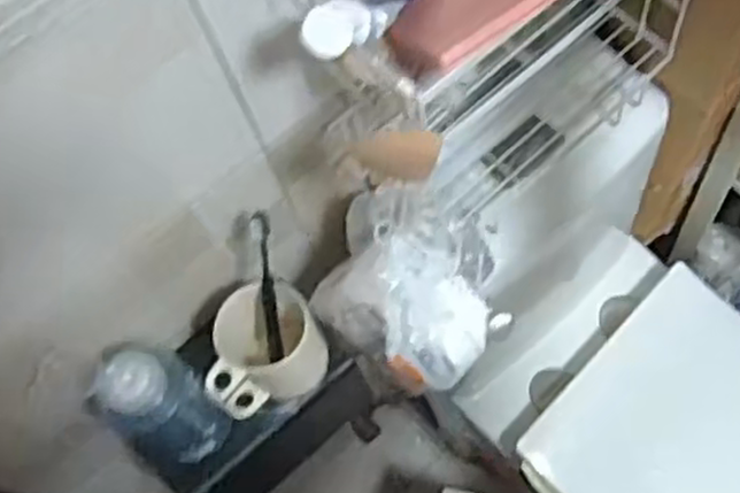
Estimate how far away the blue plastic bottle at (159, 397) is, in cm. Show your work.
Opposite edges: (104, 352), (206, 458)
Physical size ≈ 12.5 cm
Size in pixels = √((206 - 104)² + (458 - 352)²) = 147 px
Focal length ≈ 860 px
Depth = focal length · physical size / size in pixels = 860 · 12.5 / 147 = 73.1 cm
